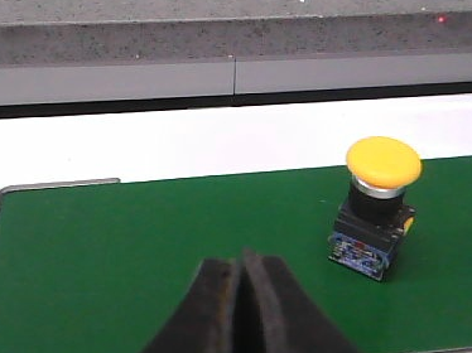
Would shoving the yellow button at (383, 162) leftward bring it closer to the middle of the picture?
yes
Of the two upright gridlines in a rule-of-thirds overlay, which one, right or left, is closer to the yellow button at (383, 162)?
right
